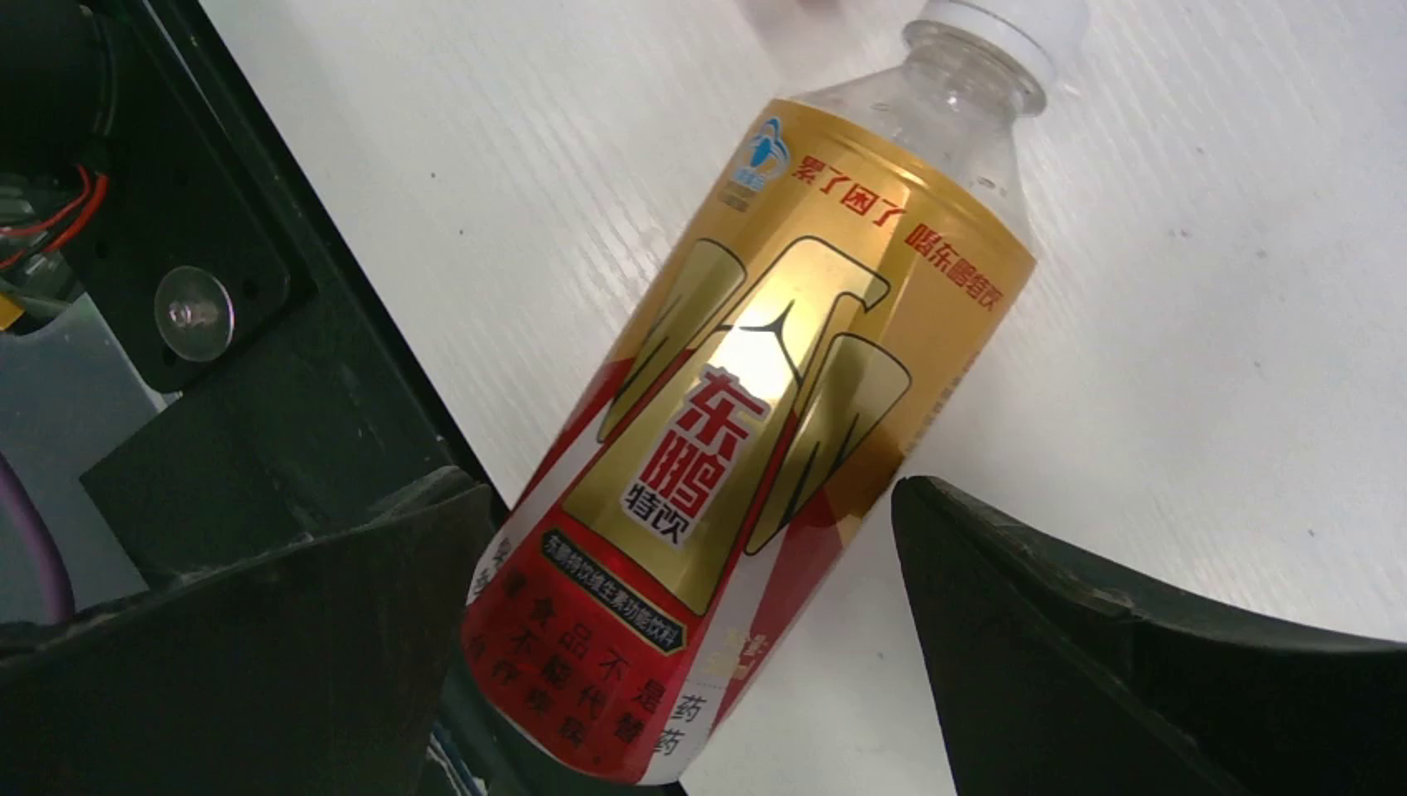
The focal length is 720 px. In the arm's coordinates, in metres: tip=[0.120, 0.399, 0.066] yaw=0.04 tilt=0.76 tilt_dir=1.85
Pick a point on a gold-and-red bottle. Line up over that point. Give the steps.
Gold-and-red bottle: pixel (765, 450)
Going straight down, the gripper lands at: (686, 482)
Gap right in the picture ≈ 0.017 m
Gap up in the picture ≈ 0.010 m
Picture right, in the arm's axes = (cos(yaw), sin(yaw)) = (cos(0.04), sin(0.04)) = (0.999, 0.040)
Picture up, in the arm's axes = (-sin(yaw), cos(yaw)) = (-0.040, 0.999)
Move = gap right · picture right + gap up · picture up = 0.017 · (0.999, 0.040) + 0.010 · (-0.040, 0.999) = (0.017, 0.011) m
Target = tip + move = (0.120, 0.399) + (0.017, 0.011) = (0.137, 0.410) m
Distance to move = √(0.017² + 0.011²) = 0.02025 m
Lined up to begin with (within 0.02 m)? 0.02025 ≥ 0.02, so no
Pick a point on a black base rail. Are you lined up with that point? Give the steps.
Black base rail: pixel (340, 315)
Going straight down, the gripper lands at: (686, 482)
Gap right in the picture ≈ -0.125 m
Gap up in the picture ≈ 0.032 m
Picture right, in the arm's axes = (cos(yaw), sin(yaw)) = (cos(0.04), sin(0.04)) = (0.999, 0.040)
Picture up, in the arm's axes = (-sin(yaw), cos(yaw)) = (-0.040, 0.999)
Move = gap right · picture right + gap up · picture up = -0.125 · (0.999, 0.040) + 0.032 · (-0.040, 0.999) = (-0.126, 0.027) m
Target = tip + move = (0.120, 0.399) + (-0.126, 0.027) = (-0.006, 0.426) m
Distance to move = √((-0.126)² + 0.027²) = 0.129 m
Lined up (within 0.02 m)? 0.129 ≥ 0.02, so no
